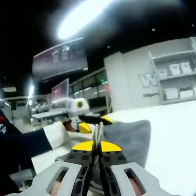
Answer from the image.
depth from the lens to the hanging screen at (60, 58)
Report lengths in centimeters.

Around 67.4 centimeters

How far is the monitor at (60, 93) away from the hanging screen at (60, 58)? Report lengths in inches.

Around 12.5 inches

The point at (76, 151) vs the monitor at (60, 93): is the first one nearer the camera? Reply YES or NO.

YES

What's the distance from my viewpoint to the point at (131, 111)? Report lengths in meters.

Around 0.932 meters

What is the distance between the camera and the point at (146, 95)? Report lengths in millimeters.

Around 2441 millimeters

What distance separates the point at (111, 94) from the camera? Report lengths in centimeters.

Around 300.7 centimeters

